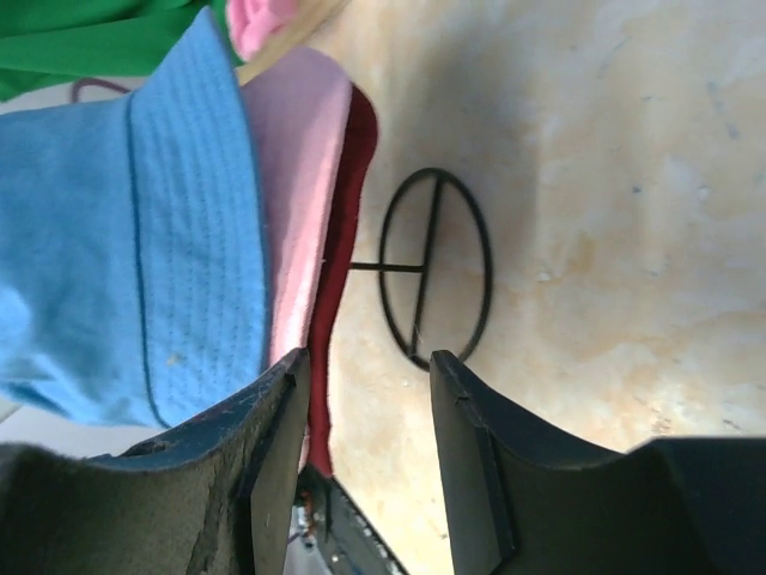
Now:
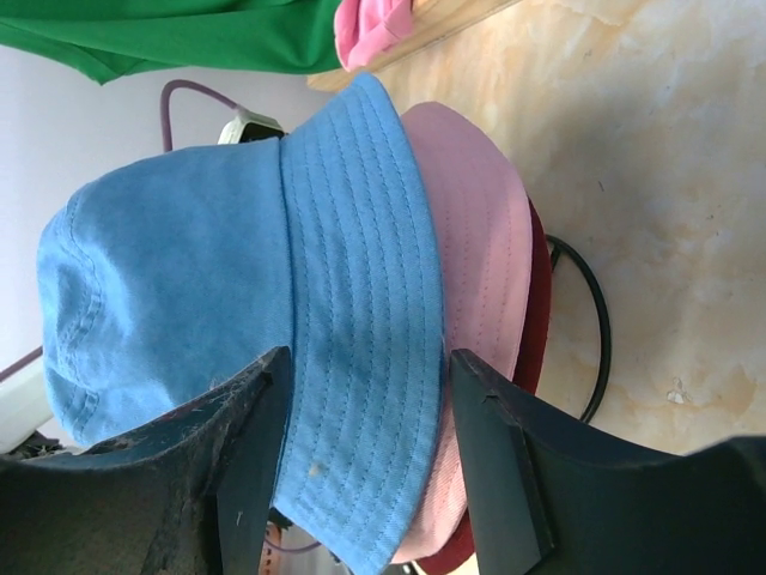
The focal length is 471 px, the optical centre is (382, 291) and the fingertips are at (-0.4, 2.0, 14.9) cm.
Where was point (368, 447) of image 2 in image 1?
[215, 327]
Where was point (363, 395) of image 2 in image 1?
[204, 279]
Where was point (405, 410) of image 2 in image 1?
[241, 283]
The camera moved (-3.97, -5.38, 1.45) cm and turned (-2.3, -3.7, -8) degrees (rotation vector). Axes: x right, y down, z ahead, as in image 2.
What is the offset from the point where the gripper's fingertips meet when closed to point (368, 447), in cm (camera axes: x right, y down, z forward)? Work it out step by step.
Match in image 1: (215, 327)
Lens distortion: small
Without the rotation = (215, 327) rotated by (2.3, 3.7, 8) degrees = (247, 287)
Parallax in y = 287 - 447 = -160 px
Pixels from centre = 287 - 291 = -4 px
Depth = (focal length · move down - pixels from centre · move ahead) / parallax = (471 · (-5.38) - (-4) · 1.45) / (-160) = (-2533.98 - (-5.8)) / (-160) = -2528.18 / (-160) = 15.8 cm
Right of the camera = (x - centre x) · depth / focal length = (368 - 382) · 15.8 / 471 = -0.5 cm
Down from the camera = (y - centre y) · depth / focal length = (447 - 291) · 15.8 / 471 = 5.2 cm
Offset = (right, down, depth) - fingertips = (-0.5, 5.2, 15.8) - (-0.4, 2.0, 14.9) = (-0.1, 3.2, 0.9) cm
Between the fingers? no
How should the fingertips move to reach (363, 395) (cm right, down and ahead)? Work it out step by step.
Match in image 1: (204, 279)
Lens distortion: small
Without the rotation = (204, 279) rotated by (2.3, 3.7, 8) degrees = (242, 238)
Parallax in y = 238 - 395 = -157 px
Pixels from centre = 238 - 291 = -53 px
Depth = (focal length · move down - pixels from centre · move ahead) / parallax = (471 · (-5.38) - (-53) · 1.45) / (-157) = (-2533.98 - (-76.85)) / (-157) = -2457.13 / (-157) = 15.7 cm
Right of the camera = (x - centre x) · depth / focal length = (363 - 382) · 15.7 / 471 = -0.6 cm
Down from the camera = (y - centre y) · depth / focal length = (395 - 291) · 15.7 / 471 = 3.5 cm
Offset = (right, down, depth) - fingertips = (-0.6, 3.5, 15.7) - (-0.4, 2.0, 14.9) = (-0.2, 1.5, 0.8) cm
Between the fingers? maybe
